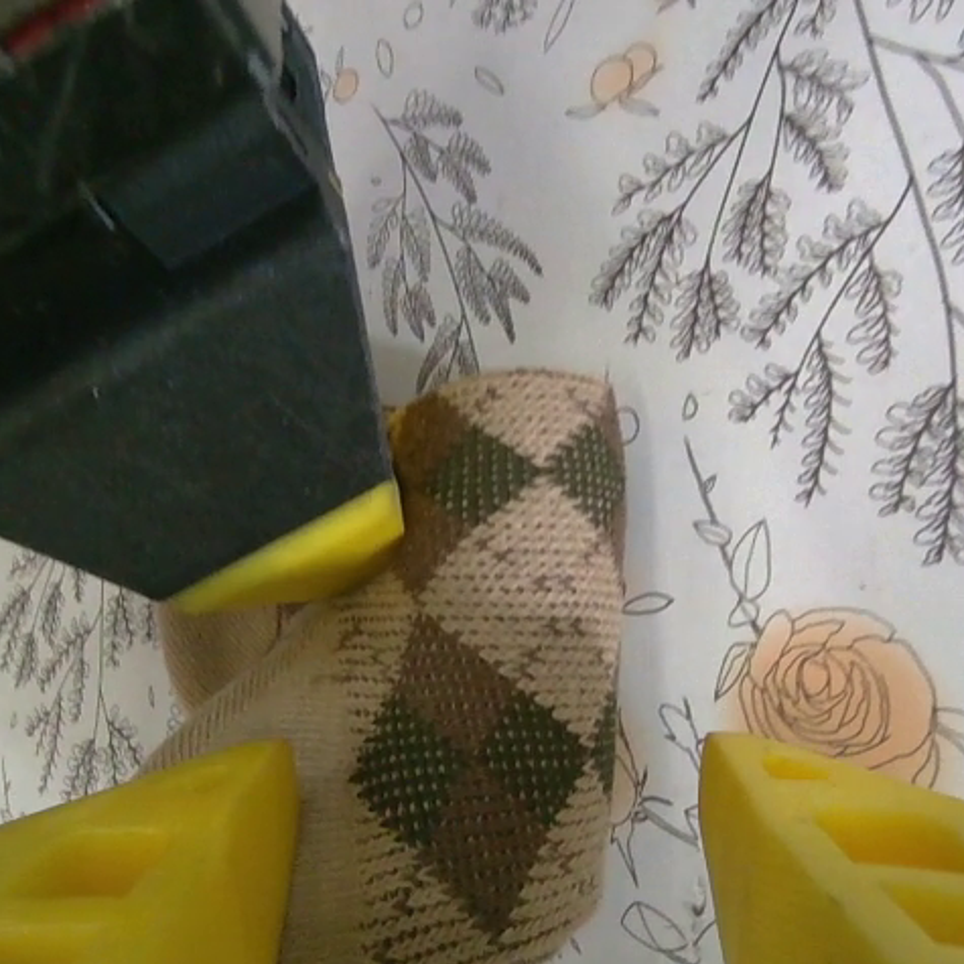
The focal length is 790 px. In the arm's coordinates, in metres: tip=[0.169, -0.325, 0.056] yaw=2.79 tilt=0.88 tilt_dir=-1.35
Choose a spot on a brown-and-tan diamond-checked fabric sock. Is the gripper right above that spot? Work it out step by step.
Brown-and-tan diamond-checked fabric sock: pixel (441, 699)
Spot straight below the gripper: (514, 773)
Gap right in the picture ~ -0.009 m
Gap up in the picture ~ 0.010 m
Picture right, in the arm's axes = (cos(yaw), sin(yaw)) = (cos(2.79), sin(2.79)) = (-0.939, 0.344)
Picture up, in the arm's axes = (-sin(yaw), cos(yaw)) = (-0.344, -0.939)
Move = gap right * picture right + gap up * picture up = -0.009 * (-0.939, 0.344) + 0.010 * (-0.344, -0.939) = (0.005, -0.012) m
Goal = tip + move = (0.169, -0.325) + (0.005, -0.012) = (0.174, -0.337) m
Length of the move = sqrt(0.005**2 + (-0.012)**2) = 0.013 m
Lined up (within 0.02 m)? 0.013 < 0.02, so yes
